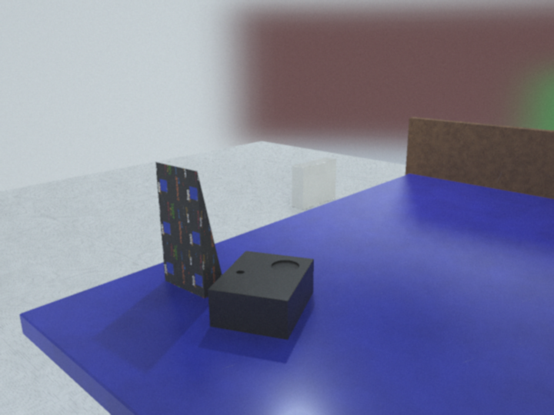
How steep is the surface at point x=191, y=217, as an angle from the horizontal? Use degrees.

90

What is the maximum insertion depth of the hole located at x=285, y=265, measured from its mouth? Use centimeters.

0.3

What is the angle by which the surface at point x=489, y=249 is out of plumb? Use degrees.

90

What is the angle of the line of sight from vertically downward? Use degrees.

72

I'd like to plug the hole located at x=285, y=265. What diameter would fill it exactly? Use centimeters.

3.5

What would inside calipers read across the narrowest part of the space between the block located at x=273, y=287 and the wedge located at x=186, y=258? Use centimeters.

2.1

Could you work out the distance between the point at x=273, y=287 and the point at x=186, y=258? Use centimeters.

13.8

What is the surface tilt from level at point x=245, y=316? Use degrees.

90

